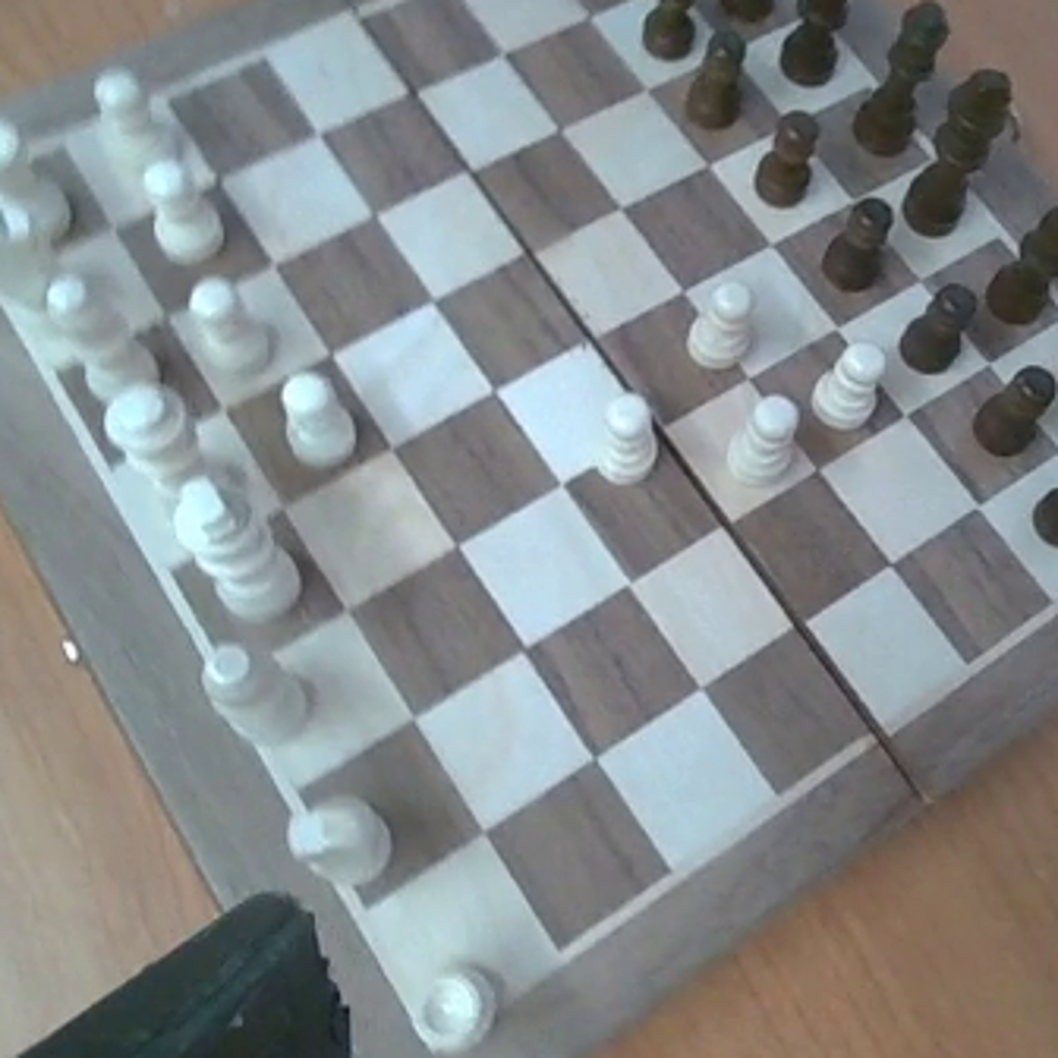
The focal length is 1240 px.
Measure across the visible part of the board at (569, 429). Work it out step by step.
Actual span ≈ 28.3 cm
Opposite edges: (106, 688), (1033, 172)
Apparent span = √((1033 - 106)² + (688 - 172)²) = 1061 px
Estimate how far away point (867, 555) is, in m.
0.309
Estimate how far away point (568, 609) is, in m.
0.295
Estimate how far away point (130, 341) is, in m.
0.294
